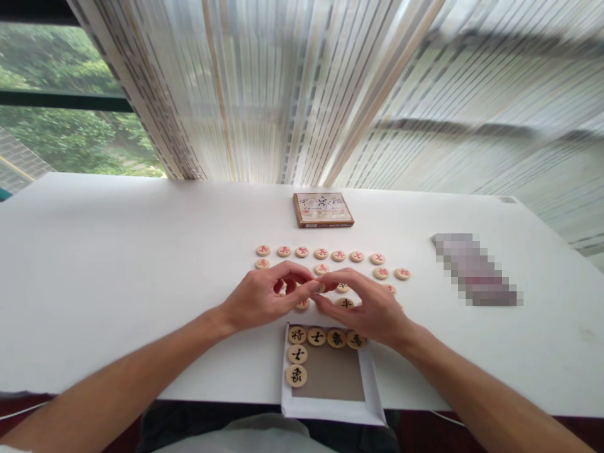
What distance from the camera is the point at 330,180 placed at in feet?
1.652

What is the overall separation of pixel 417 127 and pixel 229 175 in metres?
0.435

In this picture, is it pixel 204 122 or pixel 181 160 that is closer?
pixel 204 122

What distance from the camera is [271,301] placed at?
23.2 centimetres

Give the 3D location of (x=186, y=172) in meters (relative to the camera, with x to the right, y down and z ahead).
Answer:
(-0.292, -0.179, 0.456)

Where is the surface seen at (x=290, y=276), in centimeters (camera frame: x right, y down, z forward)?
(-1.7, 8.9, 26.5)

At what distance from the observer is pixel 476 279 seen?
370mm

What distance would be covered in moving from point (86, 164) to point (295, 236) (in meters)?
11.159

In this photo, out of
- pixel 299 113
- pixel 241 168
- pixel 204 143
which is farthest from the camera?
pixel 241 168

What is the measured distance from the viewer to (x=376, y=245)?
40.8cm

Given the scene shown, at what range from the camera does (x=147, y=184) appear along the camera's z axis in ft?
1.459

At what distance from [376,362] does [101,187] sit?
0.675 m

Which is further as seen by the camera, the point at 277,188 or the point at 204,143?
the point at 277,188

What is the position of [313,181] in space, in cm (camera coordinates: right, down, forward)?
(2.6, -15.3, 50.7)

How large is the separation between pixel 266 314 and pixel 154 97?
451mm

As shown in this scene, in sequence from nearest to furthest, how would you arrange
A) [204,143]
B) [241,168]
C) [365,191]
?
[204,143], [241,168], [365,191]

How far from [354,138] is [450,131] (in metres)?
0.219

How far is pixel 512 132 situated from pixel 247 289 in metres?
0.650

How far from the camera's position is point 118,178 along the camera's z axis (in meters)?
0.439

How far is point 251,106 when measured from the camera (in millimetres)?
336

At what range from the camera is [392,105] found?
37.7cm

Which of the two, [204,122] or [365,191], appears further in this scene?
[365,191]

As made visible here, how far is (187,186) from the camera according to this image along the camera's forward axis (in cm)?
46.6
